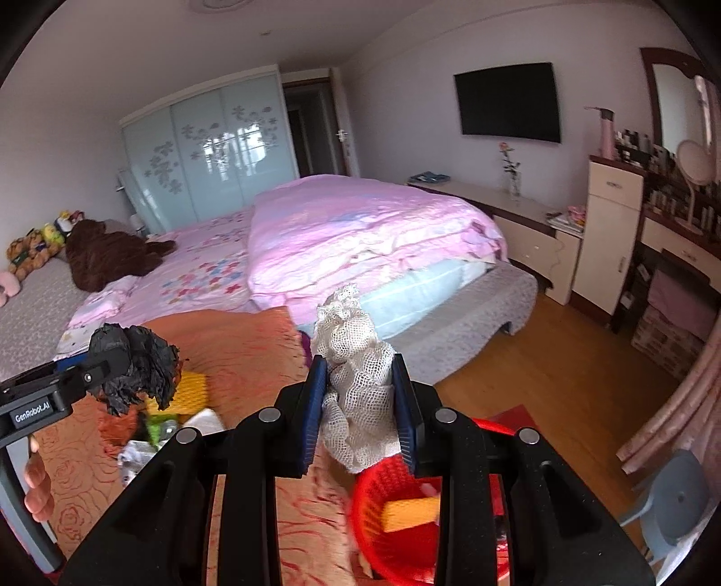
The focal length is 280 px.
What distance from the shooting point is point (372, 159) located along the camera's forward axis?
11.577 ft

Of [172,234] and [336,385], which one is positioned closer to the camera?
[336,385]

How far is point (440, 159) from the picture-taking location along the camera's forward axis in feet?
7.63

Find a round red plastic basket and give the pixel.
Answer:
(383, 554)

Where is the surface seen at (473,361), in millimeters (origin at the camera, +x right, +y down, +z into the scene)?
(465, 260, 1029)

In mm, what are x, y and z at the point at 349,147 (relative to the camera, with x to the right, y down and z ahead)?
(-131, -2149, 3592)

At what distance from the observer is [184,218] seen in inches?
121.30

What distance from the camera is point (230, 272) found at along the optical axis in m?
0.99

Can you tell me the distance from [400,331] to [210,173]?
3.40 metres

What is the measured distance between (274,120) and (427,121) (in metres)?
2.00

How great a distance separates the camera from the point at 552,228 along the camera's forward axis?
113.5 cm

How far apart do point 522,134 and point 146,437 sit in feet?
6.97

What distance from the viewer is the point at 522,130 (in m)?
1.34

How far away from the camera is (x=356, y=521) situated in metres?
0.20

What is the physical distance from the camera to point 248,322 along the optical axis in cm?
43.9

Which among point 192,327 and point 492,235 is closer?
point 192,327

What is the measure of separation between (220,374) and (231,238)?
1273 millimetres

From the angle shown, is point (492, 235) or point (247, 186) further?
point (247, 186)
